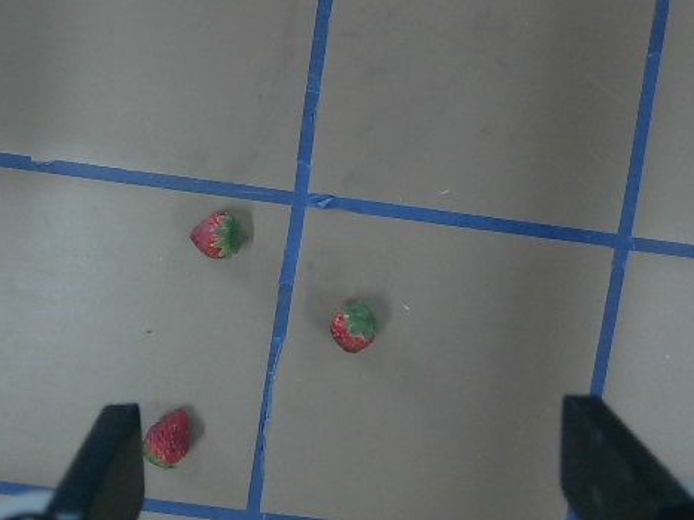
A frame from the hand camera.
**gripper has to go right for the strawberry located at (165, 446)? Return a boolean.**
false

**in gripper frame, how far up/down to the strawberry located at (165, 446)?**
Go 6.6 in down.

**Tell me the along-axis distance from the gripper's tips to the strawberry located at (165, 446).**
About 11.8 in along the axis.

